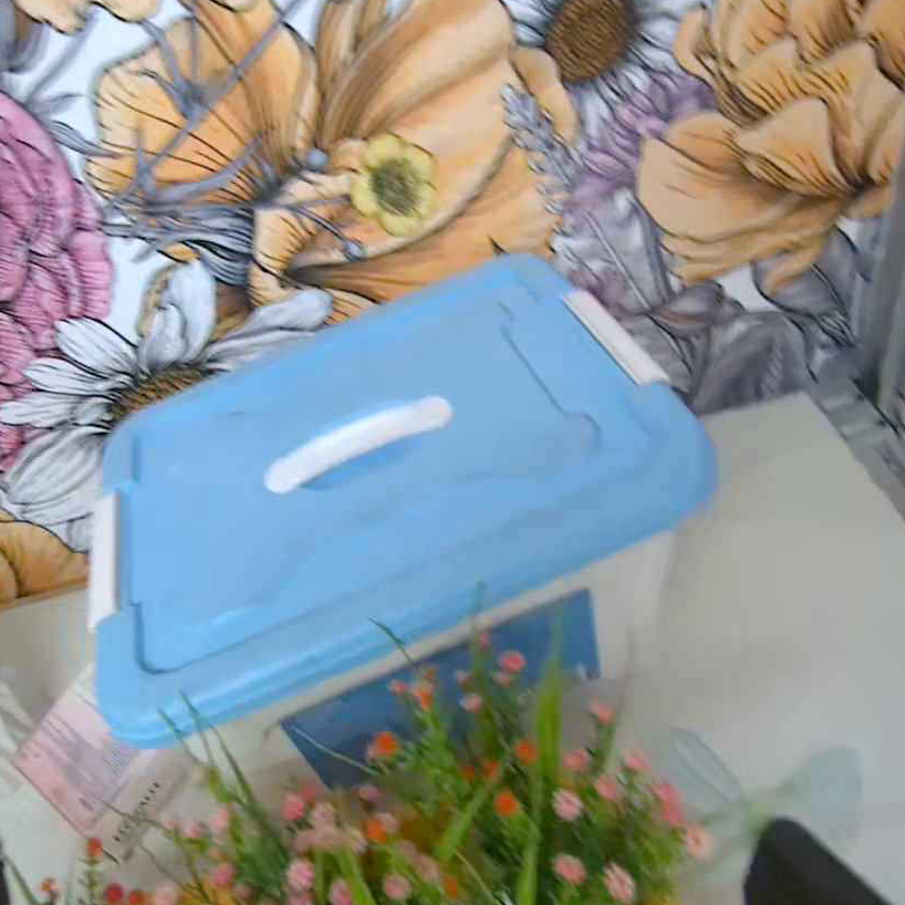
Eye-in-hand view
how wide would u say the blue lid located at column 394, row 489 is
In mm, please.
295 mm
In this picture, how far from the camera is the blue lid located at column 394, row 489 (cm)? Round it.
39 cm
